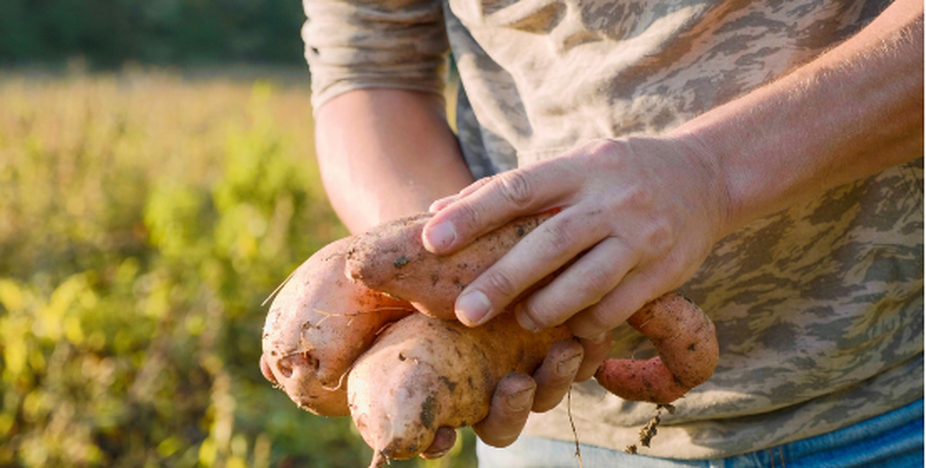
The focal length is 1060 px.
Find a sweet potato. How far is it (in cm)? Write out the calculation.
Position in the image: (423, 268)
Opposite edges: (348, 271), (550, 216)
Span in pixels = √((550 - 348)² + (271 - 216)²) = 209 px
Real span ≈ 11.1 cm
Distance = focal length · real span / span in pixels = 1060 · 11.1 / 209 = 56.3 cm
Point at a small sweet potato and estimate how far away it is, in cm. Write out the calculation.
Position in the image: (323, 330)
Opposite edges: (296, 403), (351, 239)
Span in pixels = √((351 - 296)² + (403 - 239)²) = 173 px
Real span ≈ 9.9 cm
Distance = focal length · real span / span in pixels = 1060 · 9.9 / 173 = 60.7 cm
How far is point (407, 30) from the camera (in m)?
0.76
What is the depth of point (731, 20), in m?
0.60
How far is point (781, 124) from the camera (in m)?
0.54
